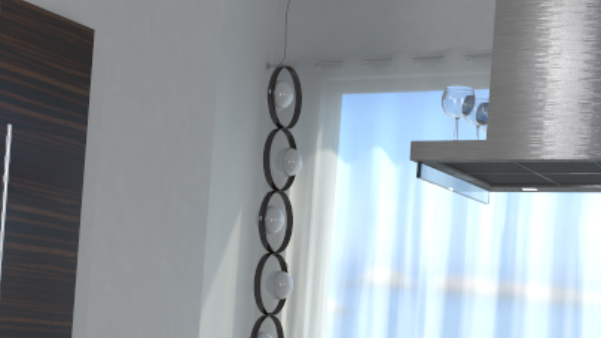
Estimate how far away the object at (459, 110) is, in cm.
491.3
